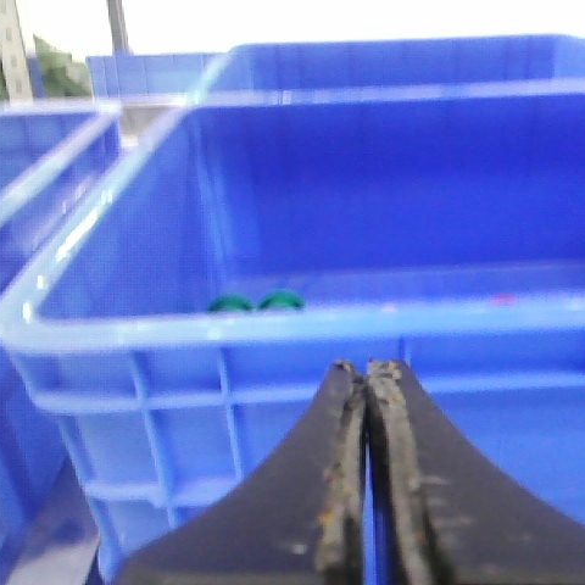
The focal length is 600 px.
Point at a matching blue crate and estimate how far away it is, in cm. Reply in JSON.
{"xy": [121, 73], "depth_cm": 136.5}
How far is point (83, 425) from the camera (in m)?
0.22
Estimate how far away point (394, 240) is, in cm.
52.9
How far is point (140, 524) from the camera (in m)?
0.25
